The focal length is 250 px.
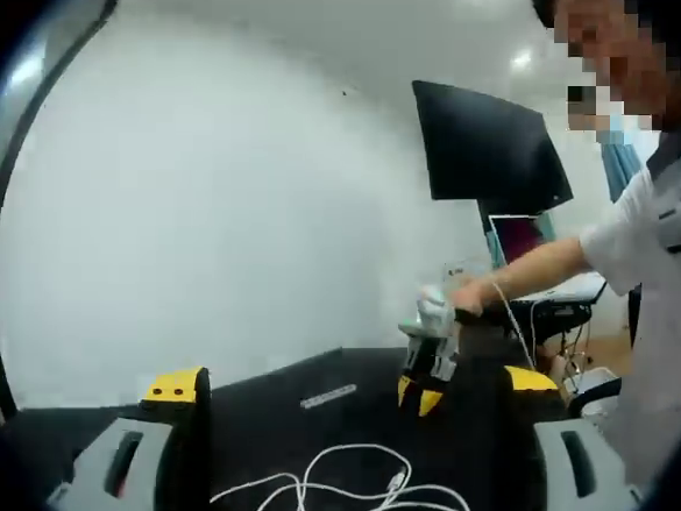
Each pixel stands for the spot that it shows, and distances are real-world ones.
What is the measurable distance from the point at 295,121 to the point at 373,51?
0.885 m

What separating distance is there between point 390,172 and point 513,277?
1419 mm

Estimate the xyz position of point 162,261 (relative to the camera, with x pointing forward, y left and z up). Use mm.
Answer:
(540, 483, -11)

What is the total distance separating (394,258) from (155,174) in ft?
4.052

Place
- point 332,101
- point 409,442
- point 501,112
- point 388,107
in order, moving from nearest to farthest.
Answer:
point 409,442 < point 501,112 < point 332,101 < point 388,107

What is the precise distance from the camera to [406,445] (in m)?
0.236

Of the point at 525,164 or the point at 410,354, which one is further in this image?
the point at 525,164

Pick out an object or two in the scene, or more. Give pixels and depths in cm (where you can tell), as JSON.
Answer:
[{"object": "black table", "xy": [260, 414], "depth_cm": 38.4}, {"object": "dark monitor", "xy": [488, 147], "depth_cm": 59.9}, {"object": "white shirt", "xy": [668, 275]}, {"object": "white wire", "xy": [354, 496]}]

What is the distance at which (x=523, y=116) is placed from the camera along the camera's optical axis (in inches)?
23.64

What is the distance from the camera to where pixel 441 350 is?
33.1 centimetres

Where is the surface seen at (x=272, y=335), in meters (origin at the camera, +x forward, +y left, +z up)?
(0.744, 0.219, -0.257)

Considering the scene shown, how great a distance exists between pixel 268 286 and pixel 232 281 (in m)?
0.129

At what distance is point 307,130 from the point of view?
1.111 metres

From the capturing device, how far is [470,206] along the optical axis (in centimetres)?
225.5

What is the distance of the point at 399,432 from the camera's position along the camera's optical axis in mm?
273

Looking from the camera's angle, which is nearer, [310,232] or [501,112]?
[501,112]

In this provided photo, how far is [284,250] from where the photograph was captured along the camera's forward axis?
867 millimetres

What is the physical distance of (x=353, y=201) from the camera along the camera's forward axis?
48.43 inches
